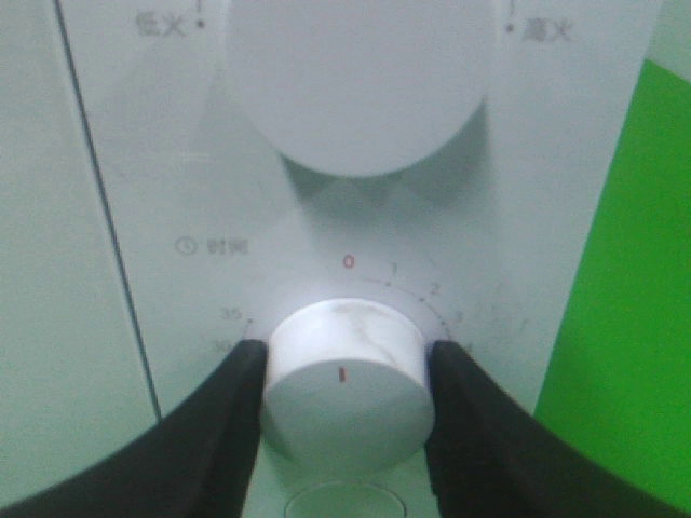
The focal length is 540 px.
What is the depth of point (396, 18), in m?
0.069
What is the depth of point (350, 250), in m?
0.105
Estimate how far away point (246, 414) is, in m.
0.095
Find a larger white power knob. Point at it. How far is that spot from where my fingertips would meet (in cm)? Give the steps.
Where the fingertips would meet: pixel (347, 378), depth ≈ 12.0 cm
Larger white power knob: pixel (357, 76), depth ≈ 7.2 cm
Ahead = object depth - fingertip depth = 7.2 - 12.0 = -4.8 cm
Right of the fingertips ≈ 0.1 cm
Down from the fingertips ≈ -5.3 cm
Total distance = √(ahead² + right² + down²) = √((-4.8)² + 0.1² + (-5.3)²) = 7.2 cm
